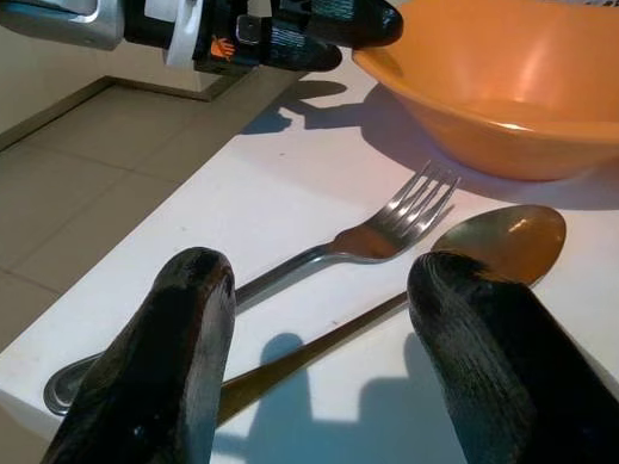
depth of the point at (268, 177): 25.4 cm
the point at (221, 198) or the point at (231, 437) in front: the point at (231, 437)
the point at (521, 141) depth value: 19.3 cm
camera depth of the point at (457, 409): 8.8 cm
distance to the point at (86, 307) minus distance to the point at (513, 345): 12.3 cm
